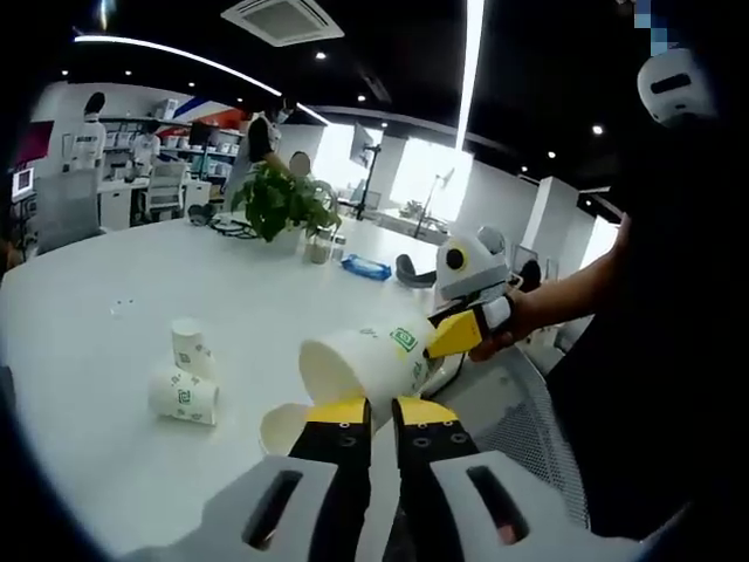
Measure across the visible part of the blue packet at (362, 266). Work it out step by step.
True size ≈ 17.6 cm
Endpoints: (343, 259), (389, 276)
Size in the image = √((389 − 343)² + (276 − 259)²) = 49 px
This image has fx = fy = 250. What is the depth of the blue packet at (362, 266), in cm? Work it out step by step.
Depth = focal length × true size / size in the image = 250 × 17.6 / 49 = 89.8 cm
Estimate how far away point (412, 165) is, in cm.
531.4
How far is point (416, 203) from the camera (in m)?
4.424
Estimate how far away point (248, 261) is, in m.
0.699
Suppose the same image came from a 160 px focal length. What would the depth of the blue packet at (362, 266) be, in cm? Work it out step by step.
Depth = focal length × true size / size in the image = 160 × 17.6 / 49 = 57.5 cm
